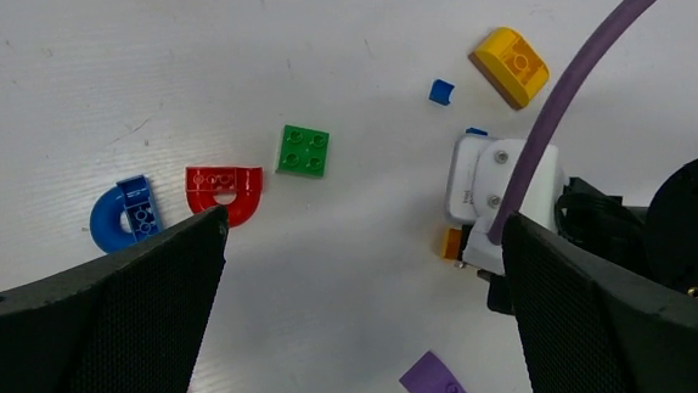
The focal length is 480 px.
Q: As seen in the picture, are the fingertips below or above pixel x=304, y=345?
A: above
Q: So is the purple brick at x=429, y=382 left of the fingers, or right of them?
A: right
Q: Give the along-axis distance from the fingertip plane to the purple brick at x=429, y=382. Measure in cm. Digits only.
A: 1.3
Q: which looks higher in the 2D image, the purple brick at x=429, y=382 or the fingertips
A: the fingertips
